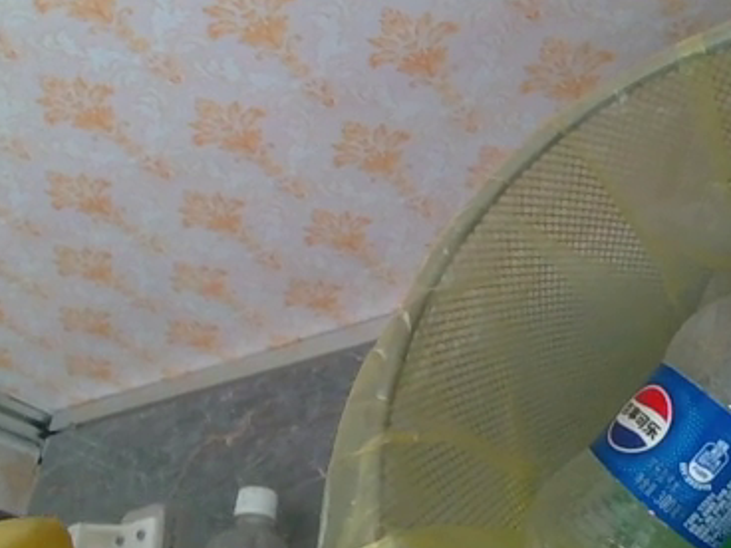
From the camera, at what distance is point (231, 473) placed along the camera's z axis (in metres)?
0.68

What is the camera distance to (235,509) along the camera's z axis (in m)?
0.66

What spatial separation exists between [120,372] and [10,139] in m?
0.34

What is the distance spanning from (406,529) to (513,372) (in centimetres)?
8.1

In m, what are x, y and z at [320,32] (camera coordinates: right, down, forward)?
(-0.025, -0.140, 0.454)

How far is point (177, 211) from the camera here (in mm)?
604

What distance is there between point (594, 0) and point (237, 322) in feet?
1.45

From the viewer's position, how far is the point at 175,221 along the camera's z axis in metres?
0.61

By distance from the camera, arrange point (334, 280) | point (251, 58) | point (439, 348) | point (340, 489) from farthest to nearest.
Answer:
point (334, 280) > point (251, 58) > point (439, 348) > point (340, 489)

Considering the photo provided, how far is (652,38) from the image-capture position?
0.43 m

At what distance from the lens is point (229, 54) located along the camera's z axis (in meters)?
0.47

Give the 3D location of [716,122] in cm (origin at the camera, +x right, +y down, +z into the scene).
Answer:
(12.3, -5.3, 25.9)

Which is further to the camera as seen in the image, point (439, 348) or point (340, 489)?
point (439, 348)

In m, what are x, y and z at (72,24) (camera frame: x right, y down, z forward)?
(-0.167, -0.144, 0.468)

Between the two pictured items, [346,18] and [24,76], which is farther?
[24,76]

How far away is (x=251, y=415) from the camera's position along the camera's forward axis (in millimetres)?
707

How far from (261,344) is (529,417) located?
49.8cm

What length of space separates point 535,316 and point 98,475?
62.2 centimetres

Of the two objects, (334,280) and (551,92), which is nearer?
(551,92)

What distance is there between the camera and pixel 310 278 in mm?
663

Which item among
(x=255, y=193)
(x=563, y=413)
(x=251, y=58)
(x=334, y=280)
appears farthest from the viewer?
(x=334, y=280)

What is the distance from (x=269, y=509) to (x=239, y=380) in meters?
0.16

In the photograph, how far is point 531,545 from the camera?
269mm
